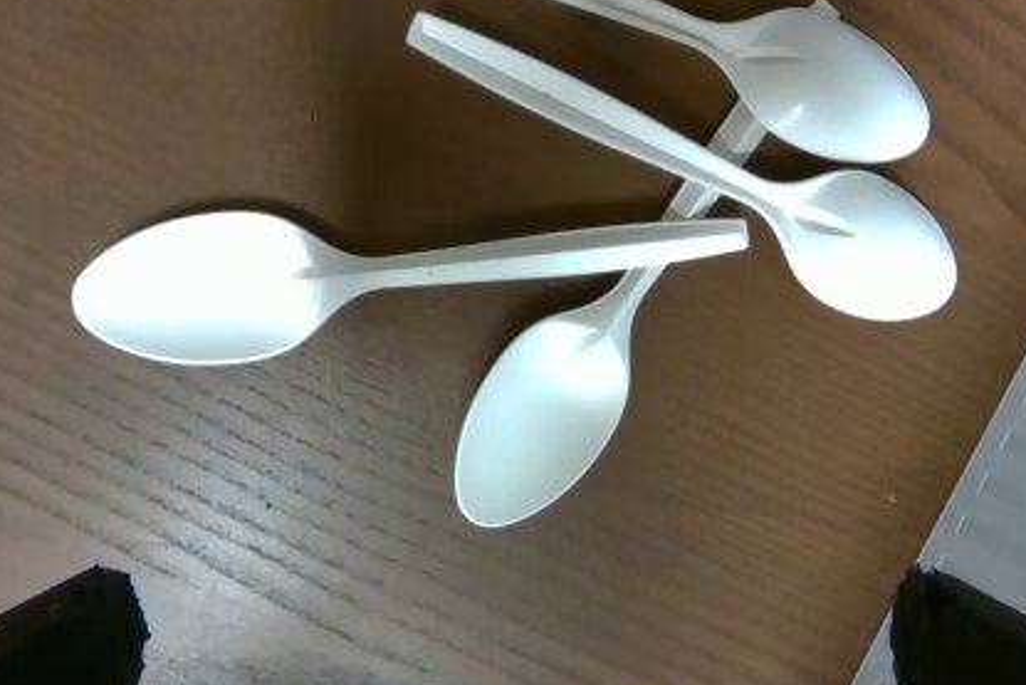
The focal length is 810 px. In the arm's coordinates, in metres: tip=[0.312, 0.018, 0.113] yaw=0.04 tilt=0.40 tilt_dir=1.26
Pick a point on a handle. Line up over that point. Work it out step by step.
Handle: at (604, 251)
Where the gripper would land: (438, 418)
Offset right in the image ~ 0.043 m
Offset up in the image ~ 0.045 m
Image right, in the arm's axes = (cos(yaw), sin(yaw)) = (cos(0.04), sin(0.04)) = (0.999, 0.040)
Image up, in the arm's axes = (-sin(yaw), cos(yaw)) = (-0.040, 0.999)
Move = offset right * image right + offset up * image up = 0.043 * (0.999, 0.040) + 0.045 * (-0.040, 0.999) = (0.041, 0.047) m
Target = tip + move = (0.312, 0.018) + (0.041, 0.047) = (0.353, 0.065) m
Distance to move = sqrt(0.041**2 + 0.047**2) = 0.062 m
Lined up already (within 0.02 m)? 0.062 >= 0.02, so no
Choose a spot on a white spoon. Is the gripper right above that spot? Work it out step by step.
White spoon: at (829, 92)
Where the gripper would land: (438, 418)
Offset right in the image ~ 0.103 m
Offset up in the image ~ 0.088 m
Image right, in the arm's axes = (cos(yaw), sin(yaw)) = (cos(0.04), sin(0.04)) = (0.999, 0.040)
Image up, in the arm's axes = (-sin(yaw), cos(yaw)) = (-0.040, 0.999)
Move = offset right * image right + offset up * image up = 0.103 * (0.999, 0.040) + 0.088 * (-0.040, 0.999) = (0.099, 0.092) m
Target = tip + move = (0.312, 0.018) + (0.099, 0.092) = (0.411, 0.110) m
Distance to move = sqrt(0.099**2 + 0.092**2) = 0.135 m
Lined up (within 0.02 m)? 0.135 >= 0.02, so no
